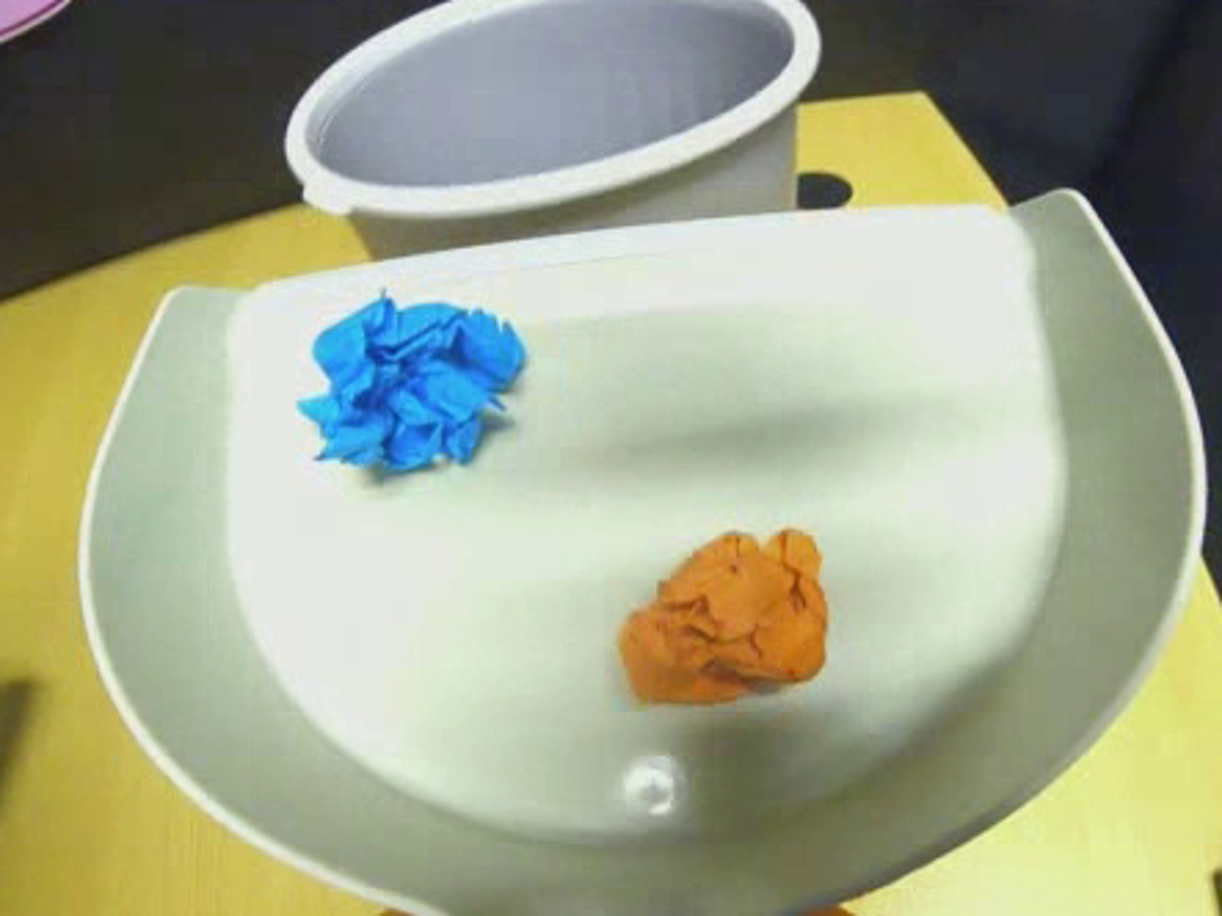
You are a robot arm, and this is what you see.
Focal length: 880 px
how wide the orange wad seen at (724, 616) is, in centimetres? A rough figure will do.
4 centimetres
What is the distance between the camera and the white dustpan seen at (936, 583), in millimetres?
155 millimetres
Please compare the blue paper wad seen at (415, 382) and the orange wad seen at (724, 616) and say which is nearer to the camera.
the orange wad
